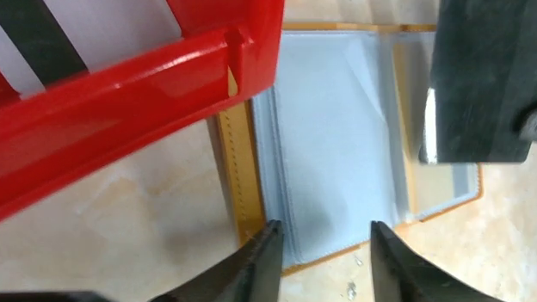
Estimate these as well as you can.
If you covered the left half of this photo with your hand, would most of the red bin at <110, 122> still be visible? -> No
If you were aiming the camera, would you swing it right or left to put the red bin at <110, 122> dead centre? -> Left
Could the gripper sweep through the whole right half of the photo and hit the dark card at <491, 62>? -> Yes
